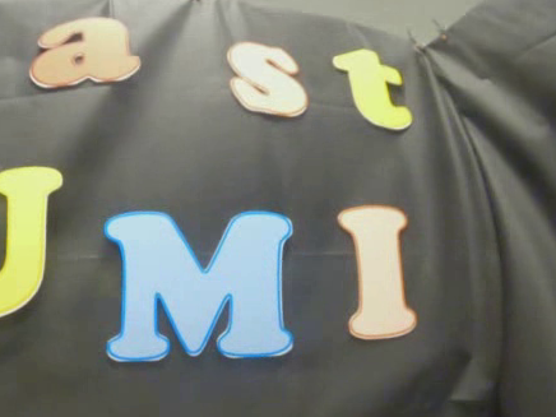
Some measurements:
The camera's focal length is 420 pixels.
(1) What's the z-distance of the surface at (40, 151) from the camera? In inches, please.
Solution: About 29.6 in from the camera.
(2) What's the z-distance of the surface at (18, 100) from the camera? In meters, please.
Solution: The surface at (18, 100) sits about 0.764 m away.
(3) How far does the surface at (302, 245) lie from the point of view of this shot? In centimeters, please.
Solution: It's 90.4 cm away.
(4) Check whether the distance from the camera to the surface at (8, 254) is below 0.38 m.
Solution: No.
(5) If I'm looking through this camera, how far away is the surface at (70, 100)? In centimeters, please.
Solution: 80.8 cm or so.
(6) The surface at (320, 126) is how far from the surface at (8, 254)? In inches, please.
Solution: Estimated: 31.7 in.
